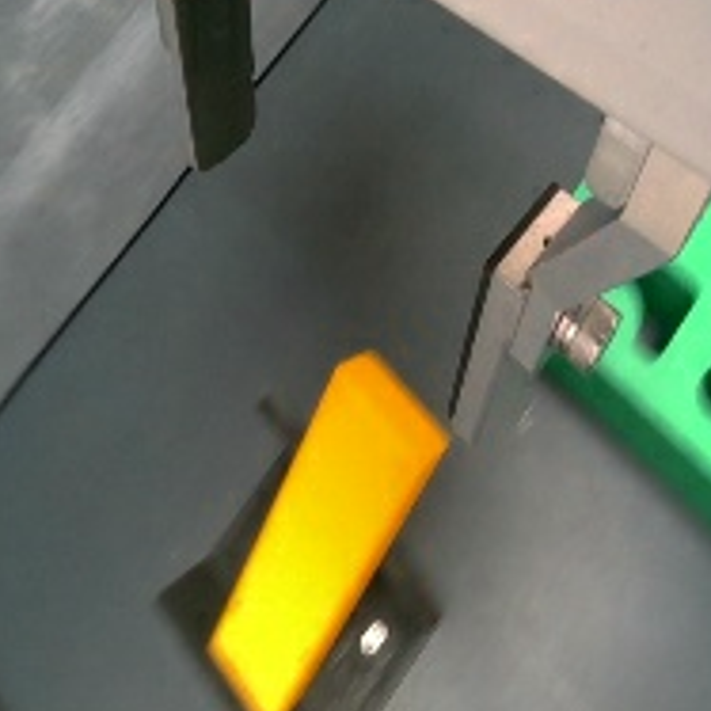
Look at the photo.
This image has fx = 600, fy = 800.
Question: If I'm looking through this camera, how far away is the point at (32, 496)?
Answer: ~38.9 centimetres

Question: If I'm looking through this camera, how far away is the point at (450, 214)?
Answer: ~40.1 centimetres

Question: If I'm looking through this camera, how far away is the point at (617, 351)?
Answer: ~31.6 centimetres

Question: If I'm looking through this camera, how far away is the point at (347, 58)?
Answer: ~44.2 centimetres

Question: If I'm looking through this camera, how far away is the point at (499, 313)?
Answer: ~12.0 centimetres

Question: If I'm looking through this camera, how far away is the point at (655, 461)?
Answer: ~33.7 centimetres

